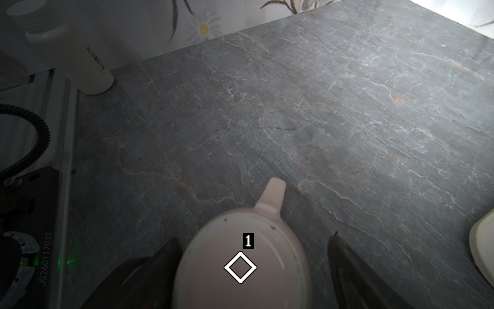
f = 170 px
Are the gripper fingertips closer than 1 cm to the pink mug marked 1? nope
